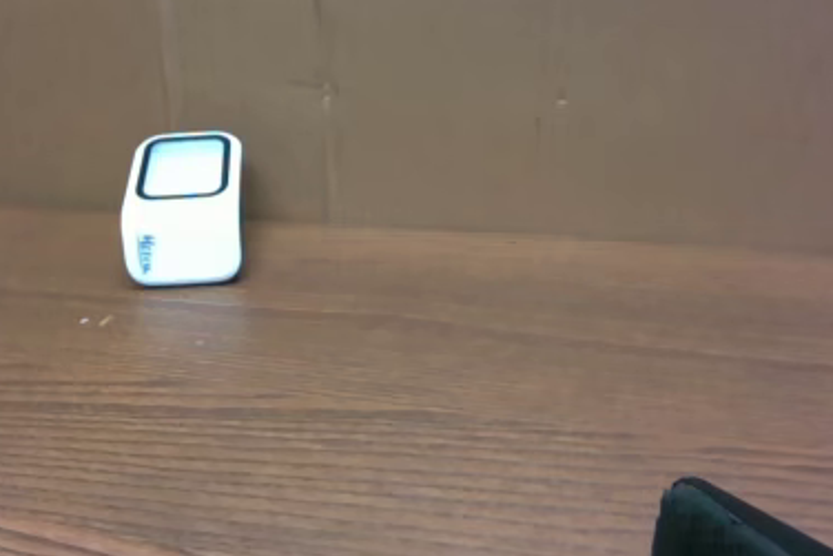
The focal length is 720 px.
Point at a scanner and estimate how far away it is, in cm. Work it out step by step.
Location: (187, 204)
Endpoints: (120, 210), (241, 208)
Size in the image = √((241 - 120)² + (210 - 208)²) = 121 px
True size ≈ 9.2 cm
Distance from the camera = focal length × true size / size in the image = 720 × 9.2 / 121 = 54.7 cm
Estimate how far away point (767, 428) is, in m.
0.377
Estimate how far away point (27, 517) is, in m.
0.346
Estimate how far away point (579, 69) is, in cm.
55.1
